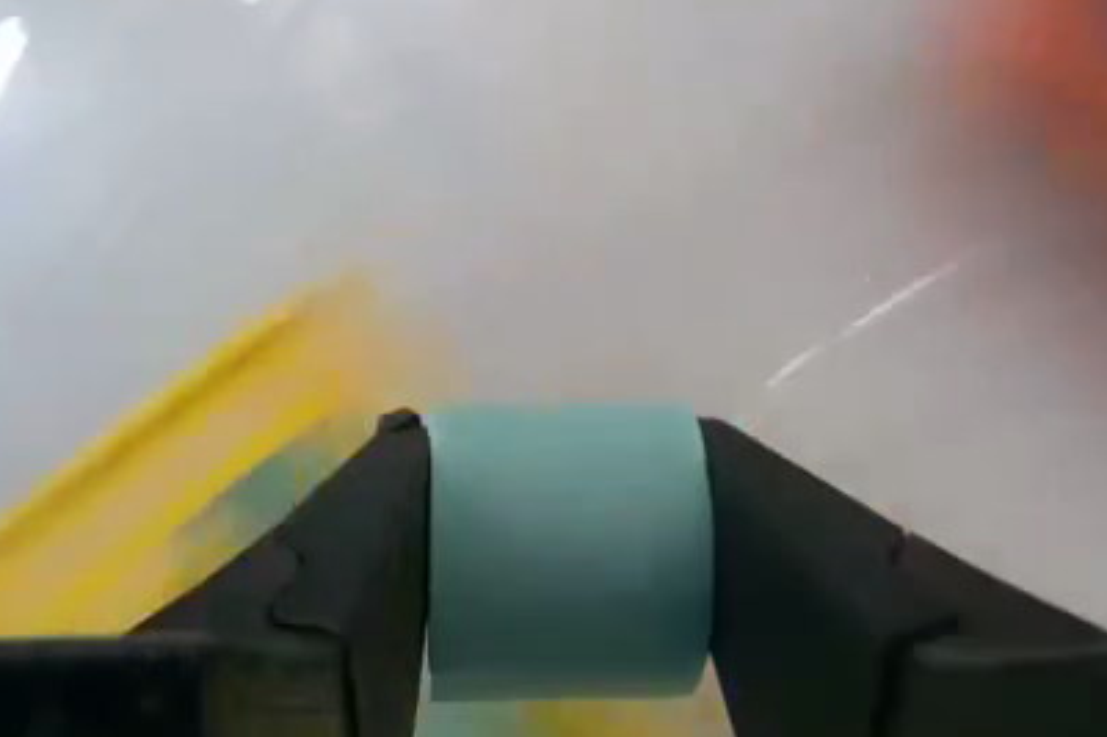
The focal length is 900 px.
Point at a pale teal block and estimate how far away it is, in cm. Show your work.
Pixel: (561, 542)
Edges: (569, 404), (572, 696)
Apparent size = sqrt((572 - 569)^2 + (696 - 404)^2) = 292 px
True size ≈ 3.0 cm
Distance from the camera = focal length * true size / apparent size = 900 * 3.0 / 292 = 9.2 cm
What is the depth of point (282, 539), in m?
0.074
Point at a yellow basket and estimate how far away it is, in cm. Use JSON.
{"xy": [128, 498], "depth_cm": 22.7}
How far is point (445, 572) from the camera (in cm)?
8.7
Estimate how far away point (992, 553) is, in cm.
21.3
